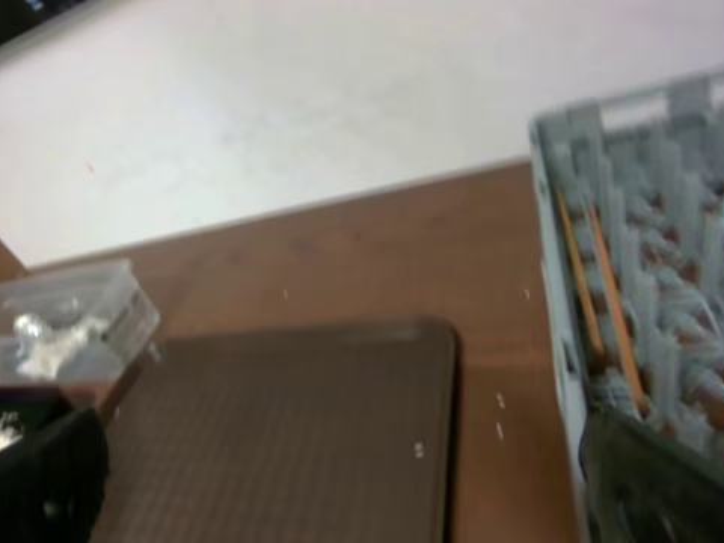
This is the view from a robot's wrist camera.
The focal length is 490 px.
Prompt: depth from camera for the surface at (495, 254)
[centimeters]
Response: 54.4 centimeters

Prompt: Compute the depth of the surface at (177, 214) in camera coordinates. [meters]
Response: 0.853 meters

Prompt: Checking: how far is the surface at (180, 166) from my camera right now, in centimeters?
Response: 78.4 centimeters

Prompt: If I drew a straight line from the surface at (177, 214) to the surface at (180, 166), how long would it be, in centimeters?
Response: 10.4 centimeters

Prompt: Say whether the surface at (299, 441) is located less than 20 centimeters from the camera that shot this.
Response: nope

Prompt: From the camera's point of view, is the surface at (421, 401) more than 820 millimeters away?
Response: nope

